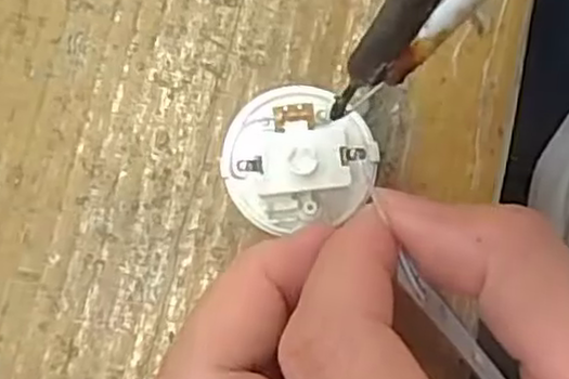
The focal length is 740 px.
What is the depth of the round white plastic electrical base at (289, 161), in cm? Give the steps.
Opposite edges: (219, 161), (379, 161)
Physical size ≈ 4.0 cm
Size in the image = 379 - 219 = 160 px
Distance from the camera = focal length * physical size / size in the image = 740 * 4.0 / 160 = 18.5 cm
